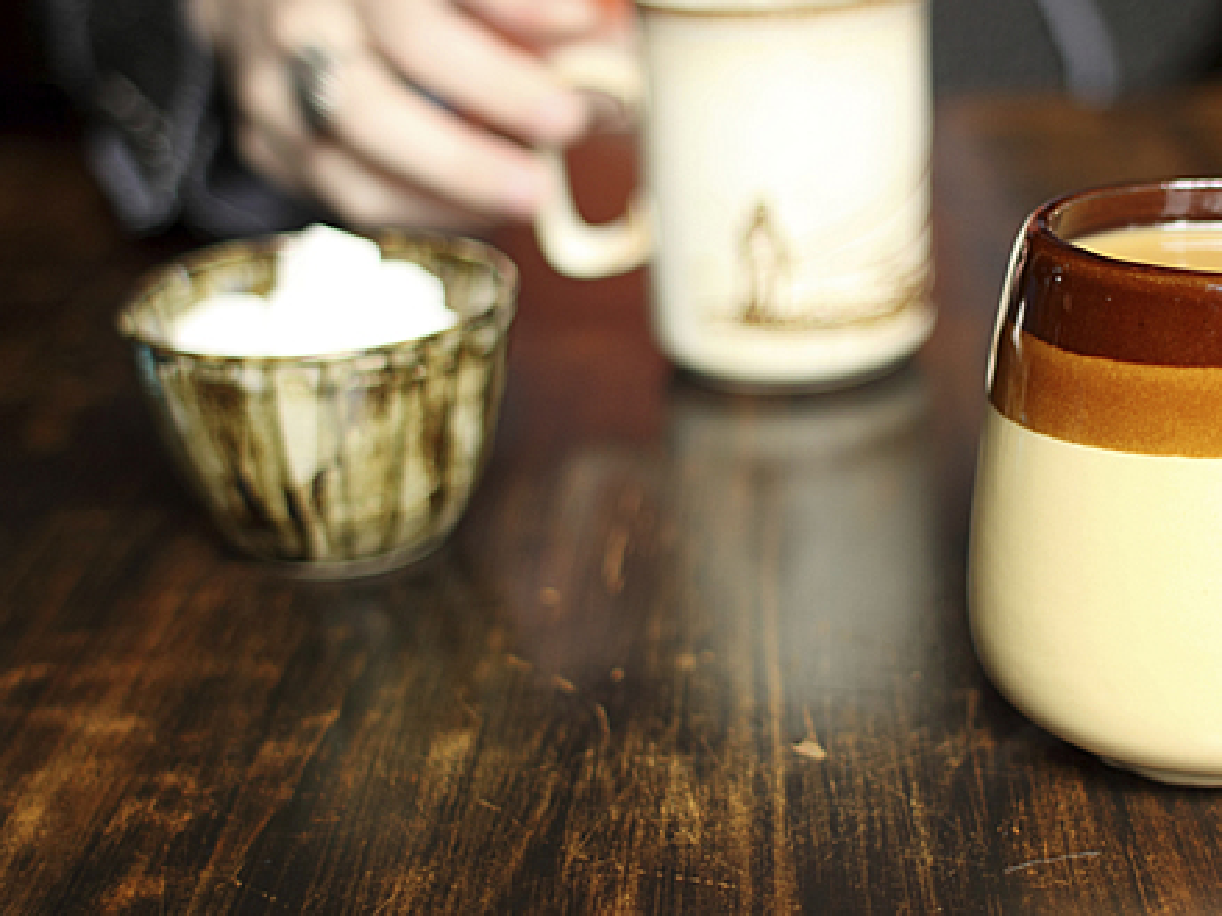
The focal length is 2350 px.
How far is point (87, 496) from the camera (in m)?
0.591
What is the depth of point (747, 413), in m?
0.637
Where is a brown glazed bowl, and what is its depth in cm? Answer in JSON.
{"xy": [329, 413], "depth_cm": 51.8}
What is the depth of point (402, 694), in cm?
48.9
